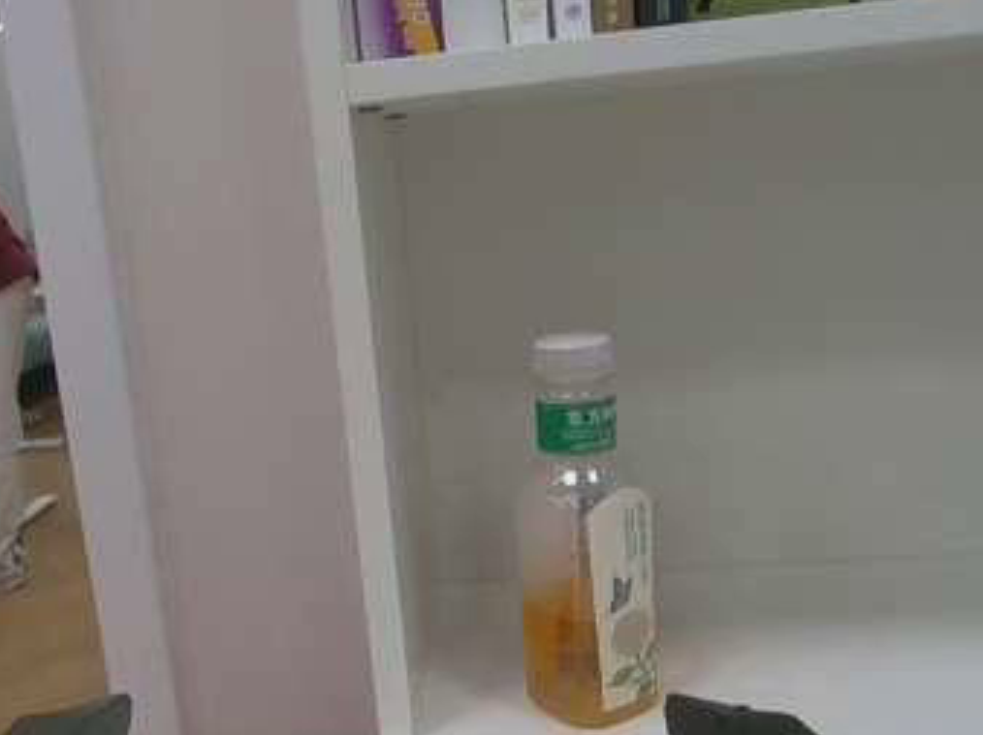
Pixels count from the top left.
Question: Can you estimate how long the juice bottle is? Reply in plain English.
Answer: I'd guess 203 millimeters.

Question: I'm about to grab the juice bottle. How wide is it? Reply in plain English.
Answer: My estimate is 66 millimeters.

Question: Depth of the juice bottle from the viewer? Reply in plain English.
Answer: Estimated at 571 millimeters.

